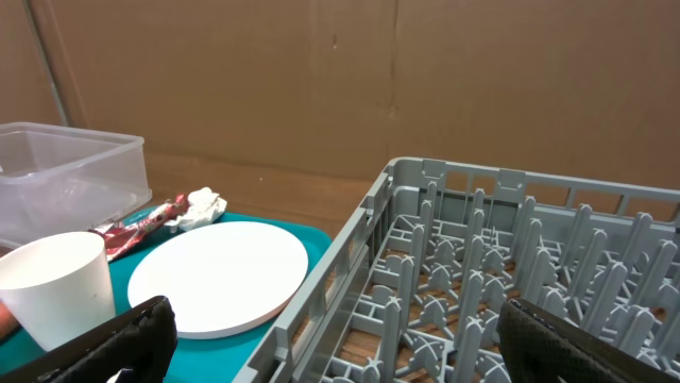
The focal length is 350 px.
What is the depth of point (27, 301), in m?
0.263
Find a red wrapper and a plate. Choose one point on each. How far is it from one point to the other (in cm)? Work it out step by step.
Red wrapper: pixel (121, 235), depth ≈ 42.6 cm
Plate: pixel (227, 270), depth ≈ 40.4 cm
Gap in the image plane ≈ 14.5 cm
Depth gap = 42.6 - 40.4 = 2.2 cm
Total distance = sqrt(gap in the image plane^2 + depth gap^2) = sqrt(14.5^2 + 2.2^2) = 14.7 cm
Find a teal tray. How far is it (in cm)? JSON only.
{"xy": [208, 361], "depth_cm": 29.7}
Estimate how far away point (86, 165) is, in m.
0.454
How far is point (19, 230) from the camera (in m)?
0.434
